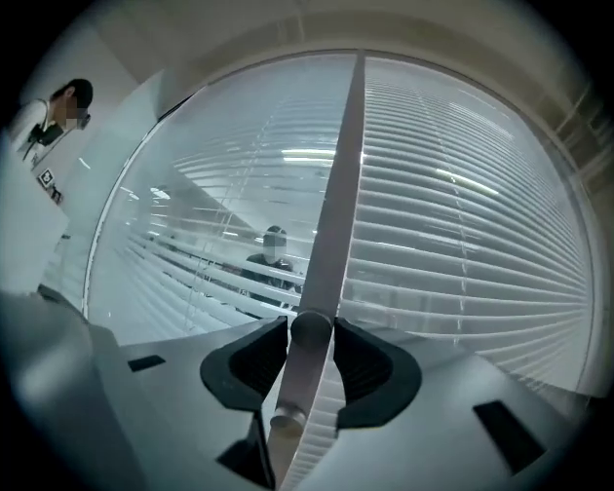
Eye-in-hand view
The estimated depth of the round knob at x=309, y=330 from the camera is 0.108 meters.
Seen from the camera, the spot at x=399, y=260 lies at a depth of 0.135 meters.
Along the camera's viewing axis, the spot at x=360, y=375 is 0.068 meters out.
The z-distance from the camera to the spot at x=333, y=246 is 0.129 meters.
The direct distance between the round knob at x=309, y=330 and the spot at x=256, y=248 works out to 0.112 meters.
